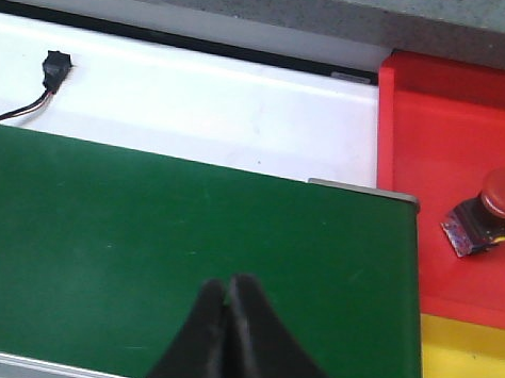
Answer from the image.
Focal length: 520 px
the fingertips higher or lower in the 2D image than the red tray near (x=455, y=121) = lower
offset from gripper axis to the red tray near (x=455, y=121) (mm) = 214 to the right, 56 down
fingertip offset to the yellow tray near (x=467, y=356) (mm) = 169 to the right, 182 down, 212 forward
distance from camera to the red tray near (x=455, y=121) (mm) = 500
